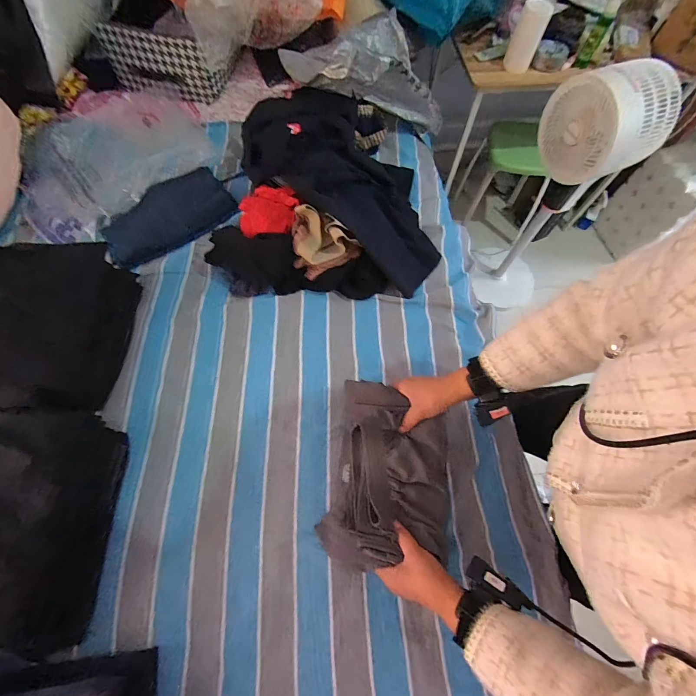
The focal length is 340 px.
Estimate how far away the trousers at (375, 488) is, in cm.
55.2
